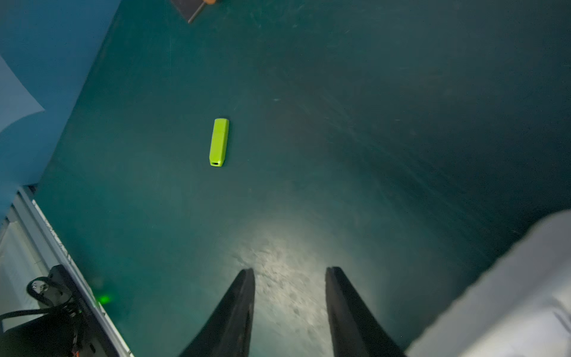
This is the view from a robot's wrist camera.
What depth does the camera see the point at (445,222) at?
About 17.9 centimeters.

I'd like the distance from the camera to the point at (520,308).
About 15.3 centimeters.

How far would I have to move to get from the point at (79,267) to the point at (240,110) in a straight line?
About 35.9 centimeters.

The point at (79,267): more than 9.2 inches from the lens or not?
Yes.

